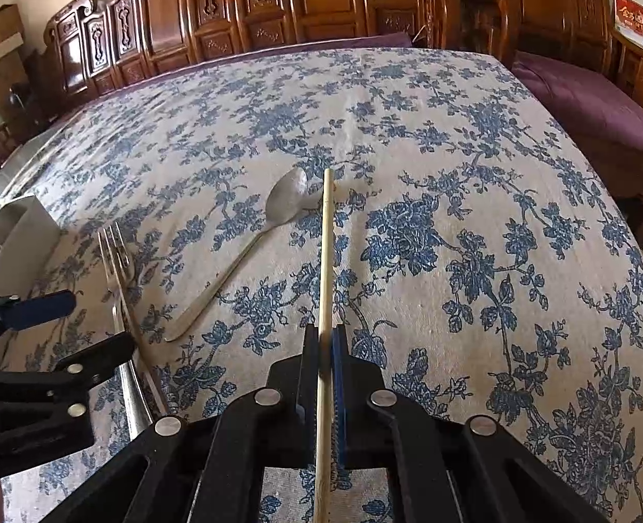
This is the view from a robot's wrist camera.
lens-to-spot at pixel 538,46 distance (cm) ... 76
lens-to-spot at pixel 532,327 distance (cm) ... 14
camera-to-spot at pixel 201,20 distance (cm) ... 95
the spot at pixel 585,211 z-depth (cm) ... 18
